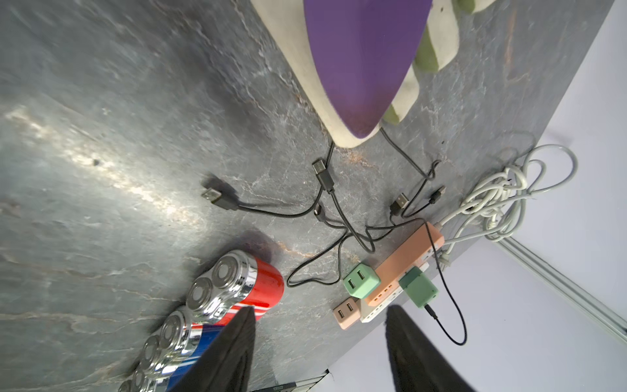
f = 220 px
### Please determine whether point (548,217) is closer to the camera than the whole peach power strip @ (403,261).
No

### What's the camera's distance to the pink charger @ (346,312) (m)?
Maybe 0.370 meters.

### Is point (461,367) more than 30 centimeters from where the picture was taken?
Yes

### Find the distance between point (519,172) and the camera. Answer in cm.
Depth: 37.3 centimeters.

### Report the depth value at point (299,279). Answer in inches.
Estimated at 10.1 inches.

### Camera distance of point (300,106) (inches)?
Somewhere near 5.2 inches.

